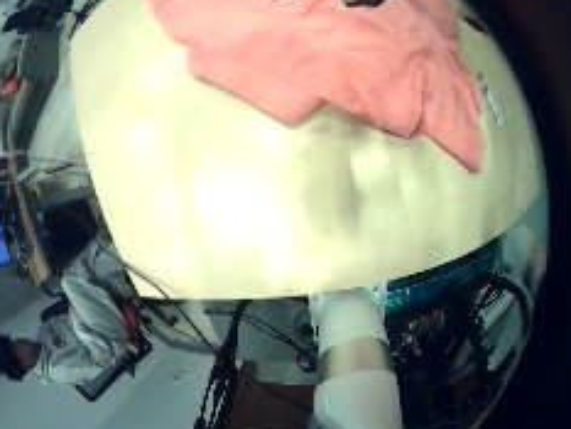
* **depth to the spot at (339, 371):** 6.0in
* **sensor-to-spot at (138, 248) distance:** 10.9in
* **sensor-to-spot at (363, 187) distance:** 8.8in
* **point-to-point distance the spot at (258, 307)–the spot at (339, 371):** 13.7in
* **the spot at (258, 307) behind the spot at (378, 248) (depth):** 8.7in
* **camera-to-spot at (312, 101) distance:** 7.4in
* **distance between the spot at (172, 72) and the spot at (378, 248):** 14.7in
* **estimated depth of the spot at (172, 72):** 7.4in
